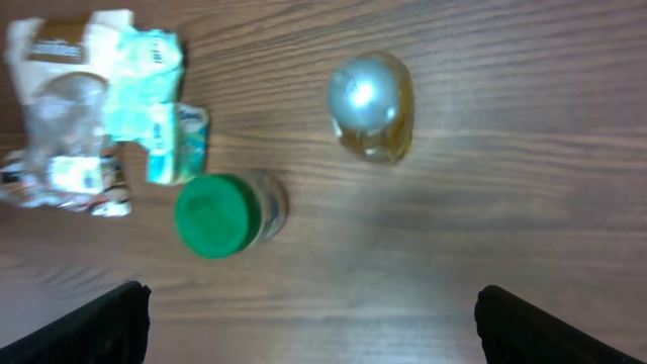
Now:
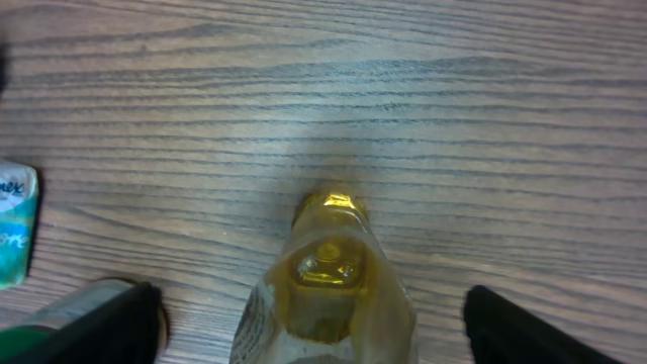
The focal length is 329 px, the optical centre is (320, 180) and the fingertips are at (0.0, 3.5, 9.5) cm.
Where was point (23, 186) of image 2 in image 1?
[202, 117]
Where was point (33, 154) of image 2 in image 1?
[202, 103]
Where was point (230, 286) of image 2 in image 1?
[322, 169]
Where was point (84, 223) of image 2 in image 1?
[232, 141]
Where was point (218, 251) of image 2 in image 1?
[314, 146]
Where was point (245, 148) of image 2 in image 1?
[326, 76]
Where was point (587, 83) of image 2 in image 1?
out of view
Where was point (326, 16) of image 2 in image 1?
out of view
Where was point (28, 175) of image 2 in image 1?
[203, 112]
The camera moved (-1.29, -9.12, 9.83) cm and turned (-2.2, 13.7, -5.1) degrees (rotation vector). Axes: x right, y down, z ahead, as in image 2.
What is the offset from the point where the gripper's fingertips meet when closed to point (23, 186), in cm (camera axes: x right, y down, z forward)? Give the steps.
In image 1: (202, 117)
Lens distortion: small
Without the rotation = (202, 117) rotated by (2.2, -13.7, 5.1) degrees = (109, 79)
Shift in y = 79 - 186 = -107 px
Pixels from centre = 79 - 180 = -101 px
Depth = (focal length * move down - pixels from centre * move ahead) / shift = (329 * (-9.12) - (-101) * 9.83) / (-107) = (-3000.48 - (-992.83)) / (-107) = -2007.65 / (-107) = 18.8 cm
Right of the camera ≈ -17.2 cm
Down from the camera ≈ 0.4 cm
From the fingertips = (right, down, depth) - fingertips = (-17.2, 0.4, 18.8) - (0.0, 3.5, 9.5) = (-17.2, -3.1, 9.3) cm
Between the fingers? no
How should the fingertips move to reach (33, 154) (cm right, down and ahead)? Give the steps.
In image 1: (202, 103)
Lens distortion: small
Without the rotation = (202, 103) rotated by (2.2, -13.7, 5.1) degrees = (110, 63)
Shift in y = 63 - 154 = -91 px
Pixels from centre = 63 - 180 = -117 px
Depth = (focal length * move down - pixels from centre * move ahead) / shift = (329 * (-9.12) - (-117) * 9.83) / (-91) = (-3000.48 - (-1150.11)) / (-91) = -1850.37 / (-91) = 20.3 cm
Right of the camera ≈ -17.9 cm
Down from the camera ≈ -1.6 cm
From the fingertips = (right, down, depth) - fingertips = (-17.9, -1.6, 20.3) - (0.0, 3.5, 9.5) = (-17.9, -5.1, 10.8) cm
Between the fingers? no
